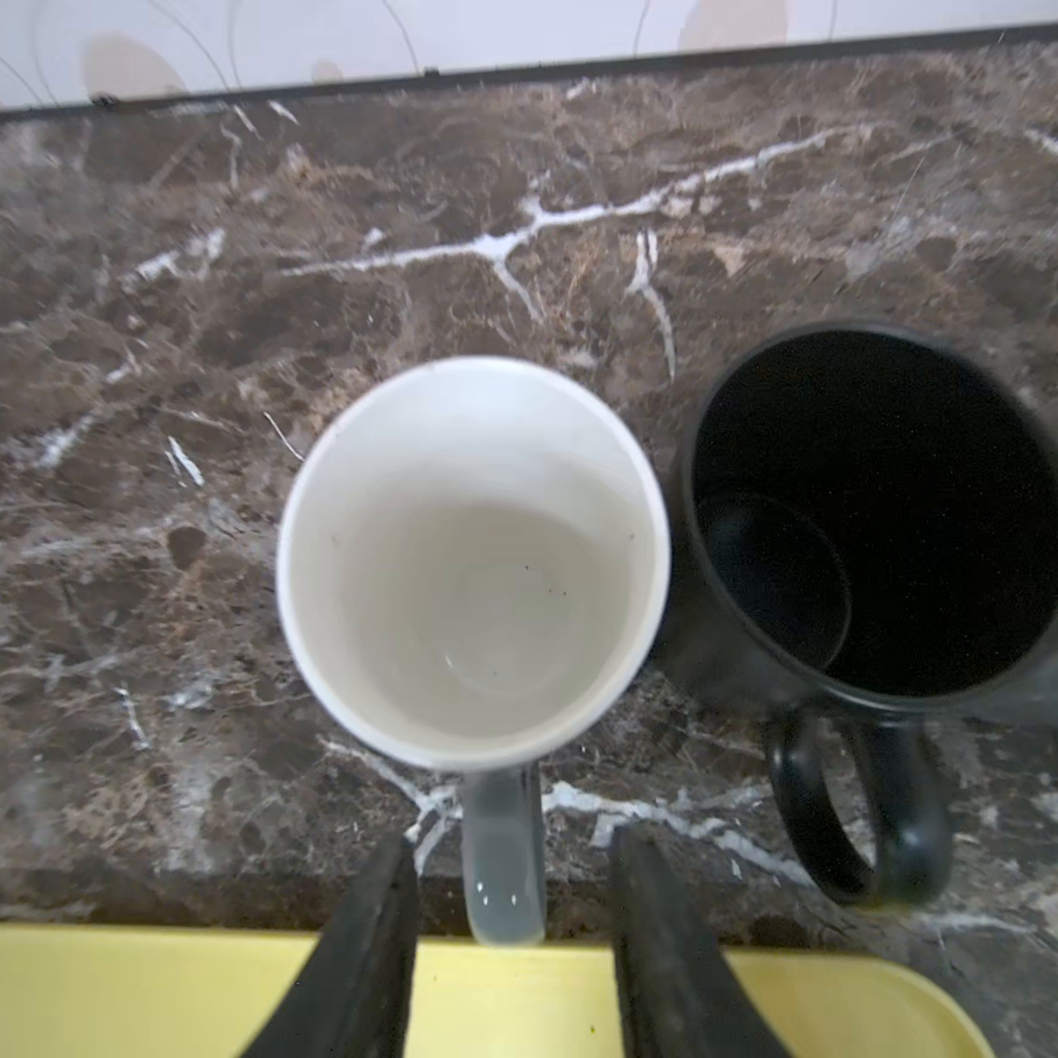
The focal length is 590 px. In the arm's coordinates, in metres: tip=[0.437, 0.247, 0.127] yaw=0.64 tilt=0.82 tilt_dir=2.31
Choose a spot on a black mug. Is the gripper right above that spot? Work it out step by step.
Black mug: pixel (877, 512)
Going straight down, the gripper lands at: (521, 840)
Offset right in the image ≈ 0.106 m
Offset up in the image ≈ 0.078 m
Image right, in the arm's axes = (cos(yaw), sin(yaw)) = (cos(0.64), sin(0.64)) = (0.802, 0.597)
Image up, in the arm's axes = (-sin(yaw), cos(yaw)) = (-0.597, 0.802)
Move = offset right × image right + offset up × image up = 0.106 × (0.802, 0.597) + 0.078 × (-0.597, 0.802) = (0.038, 0.126) m
Target = tip + move = (0.437, 0.247) + (0.038, 0.126) = (0.475, 0.373) m
Length of the move = √(0.038² + 0.126²) = 0.132 m
Lined up (within 0.02 m)? 0.132 ≥ 0.02, so no
